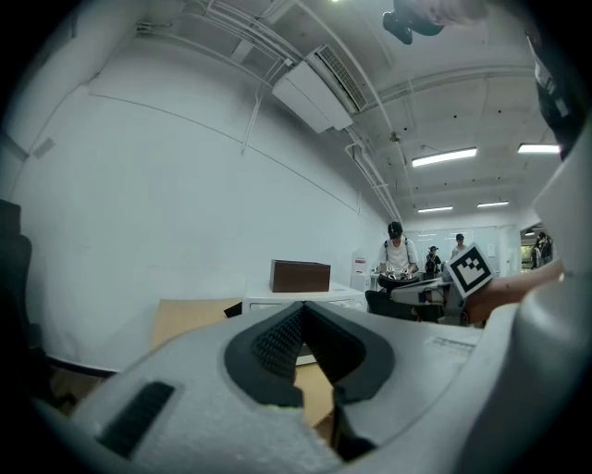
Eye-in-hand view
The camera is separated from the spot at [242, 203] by 116.3 centimetres.
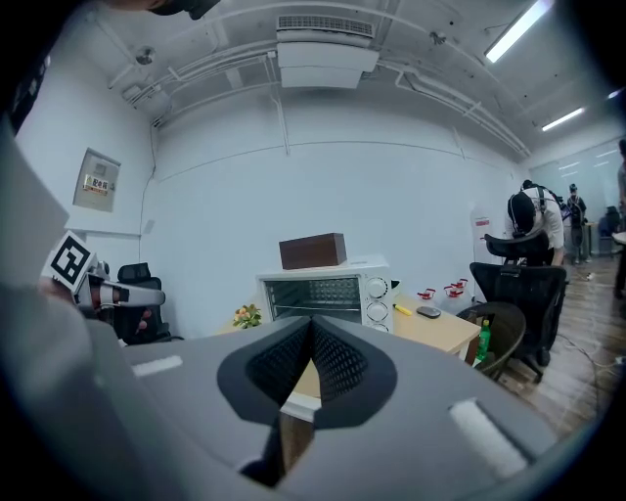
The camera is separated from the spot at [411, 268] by 133.2 centimetres.
